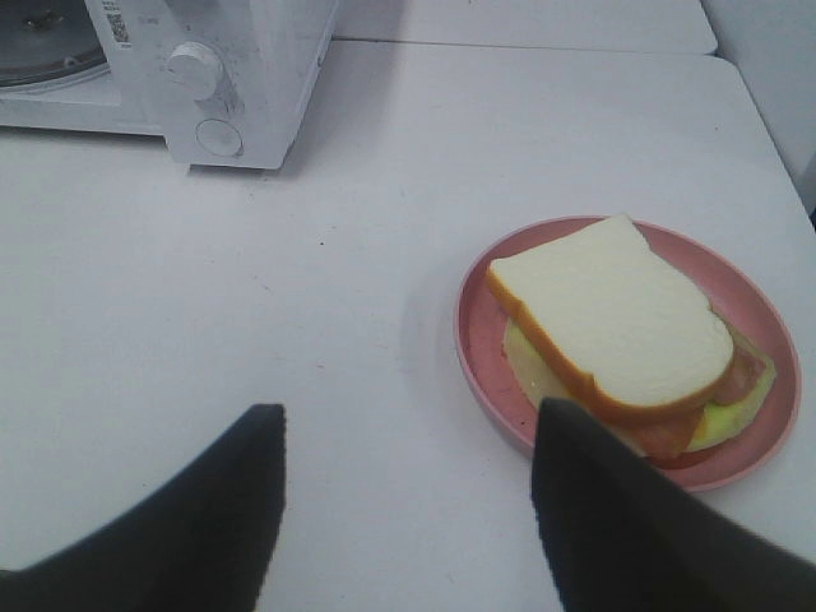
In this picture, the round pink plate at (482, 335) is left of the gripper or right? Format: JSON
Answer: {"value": "right"}
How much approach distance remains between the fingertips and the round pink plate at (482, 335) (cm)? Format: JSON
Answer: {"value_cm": 27.4}
